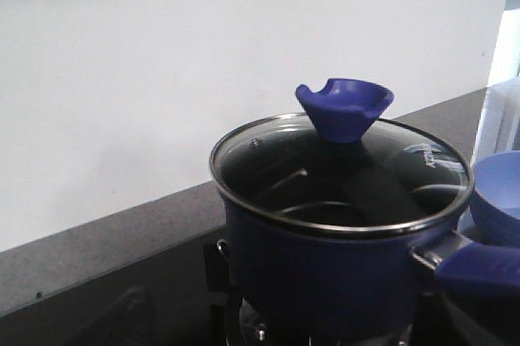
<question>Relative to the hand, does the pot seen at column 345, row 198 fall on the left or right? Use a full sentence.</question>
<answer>With the gripper as reference, the pot seen at column 345, row 198 sits to the right.</answer>
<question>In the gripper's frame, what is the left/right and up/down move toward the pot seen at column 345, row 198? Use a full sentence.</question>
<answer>Aligning the claw with the pot seen at column 345, row 198 in the gripper's own frame takes 3.4 cm right and 2.4 cm down.</answer>
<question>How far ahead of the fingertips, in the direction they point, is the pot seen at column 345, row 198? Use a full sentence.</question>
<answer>The forward offset of the pot seen at column 345, row 198 from the gripper's fingertips along the gripper's pointing direction is 14.3 cm.</answer>
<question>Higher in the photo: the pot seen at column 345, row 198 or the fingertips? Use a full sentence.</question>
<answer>In the photo, the pot seen at column 345, row 198 appears higher than the fingertips.</answer>
